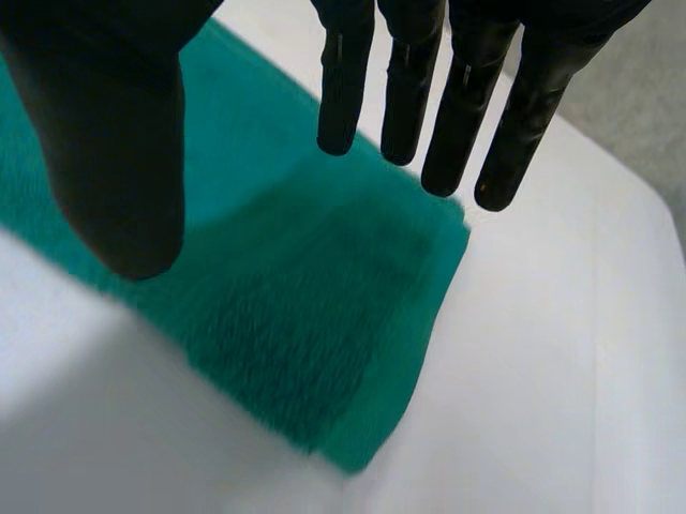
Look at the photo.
(1) Please report the distance between the lens and point <112, 473>. Answer in centimeters. Number only.
Solution: 13.5
(2) How far back from the lens is point <665, 361>? Answer in centimeters. Number only.
Solution: 31.6
(3) Depth reading at point <59, 464>? Answer in centimeters. Number only.
Solution: 13.1
(4) If I'm looking through this camera, how far away is point <192, 397>? Answer in centimeters. Number only.
Solution: 15.8
(5) Estimate the camera's range to point <407, 497>. Answer in centimeters. Number only.
Solution: 16.6
